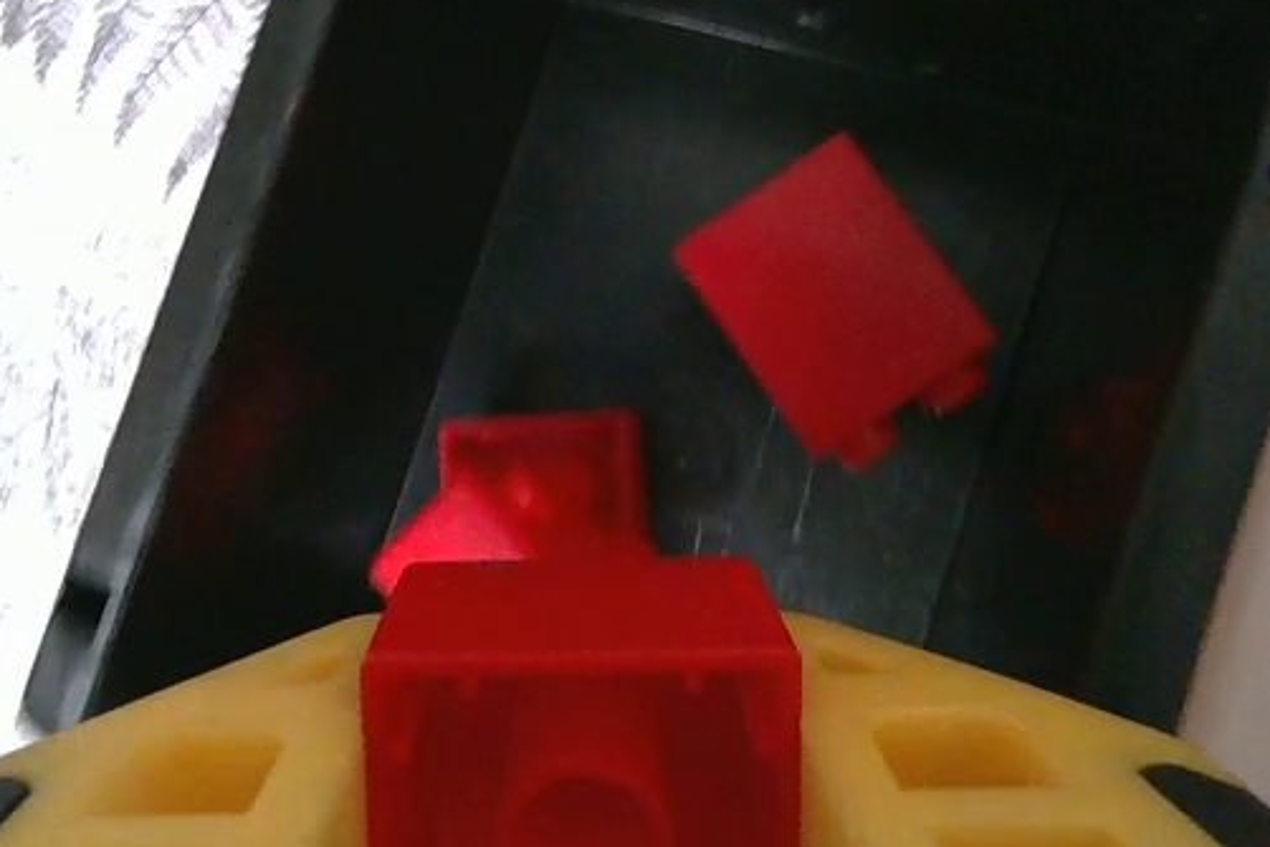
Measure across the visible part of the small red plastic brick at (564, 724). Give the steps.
Physical size ≈ 3.0 cm
Endpoints: (363, 724), (800, 724)
Apparent size = 800 − 363 = 437 px
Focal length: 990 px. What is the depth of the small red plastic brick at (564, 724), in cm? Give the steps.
Depth = focal length × physical size / apparent size = 990 × 3.0 / 437 = 6.8 cm
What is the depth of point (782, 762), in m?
0.07
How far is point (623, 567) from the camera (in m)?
0.08
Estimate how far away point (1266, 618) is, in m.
0.09
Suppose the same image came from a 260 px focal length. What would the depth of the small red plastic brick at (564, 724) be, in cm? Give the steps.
Depth = focal length × physical size / apparent size = 260 × 3.0 / 437 = 1.8 cm
